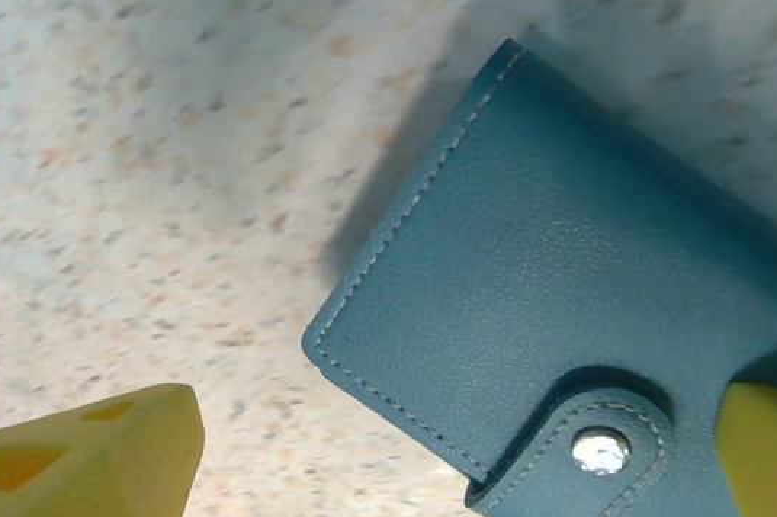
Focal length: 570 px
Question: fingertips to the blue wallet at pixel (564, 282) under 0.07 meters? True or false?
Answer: True

